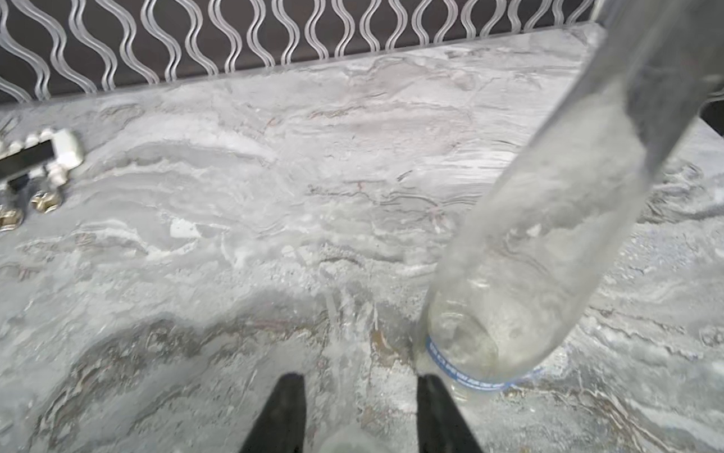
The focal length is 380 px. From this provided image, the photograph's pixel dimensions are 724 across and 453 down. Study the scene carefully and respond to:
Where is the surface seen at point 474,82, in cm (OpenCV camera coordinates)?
(15.9, -19.2, 51.0)

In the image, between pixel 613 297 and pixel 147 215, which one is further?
pixel 147 215

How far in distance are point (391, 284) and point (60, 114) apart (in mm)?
454

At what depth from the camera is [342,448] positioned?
292mm

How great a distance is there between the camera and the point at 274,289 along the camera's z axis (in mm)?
353

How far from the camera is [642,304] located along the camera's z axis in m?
0.349

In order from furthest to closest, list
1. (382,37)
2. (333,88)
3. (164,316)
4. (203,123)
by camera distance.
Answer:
(382,37)
(333,88)
(203,123)
(164,316)

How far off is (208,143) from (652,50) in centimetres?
43.8

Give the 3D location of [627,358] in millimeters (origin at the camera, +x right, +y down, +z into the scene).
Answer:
(222, 101, 325)

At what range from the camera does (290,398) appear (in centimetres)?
8.8

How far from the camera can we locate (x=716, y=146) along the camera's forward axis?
452 millimetres

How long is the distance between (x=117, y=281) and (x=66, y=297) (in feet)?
0.135

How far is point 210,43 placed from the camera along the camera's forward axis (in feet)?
1.660

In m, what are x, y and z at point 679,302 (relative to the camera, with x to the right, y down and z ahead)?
(0.291, 0.063, 0.350)

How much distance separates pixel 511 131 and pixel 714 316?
0.256 meters

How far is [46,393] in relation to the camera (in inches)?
12.12

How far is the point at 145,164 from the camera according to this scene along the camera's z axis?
425 millimetres

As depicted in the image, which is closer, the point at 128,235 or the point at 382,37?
the point at 128,235

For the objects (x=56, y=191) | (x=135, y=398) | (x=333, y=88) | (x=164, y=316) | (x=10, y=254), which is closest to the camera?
(x=135, y=398)

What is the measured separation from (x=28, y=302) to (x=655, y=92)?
0.455m

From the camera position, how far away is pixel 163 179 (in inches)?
16.31

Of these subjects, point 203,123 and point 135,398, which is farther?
point 203,123
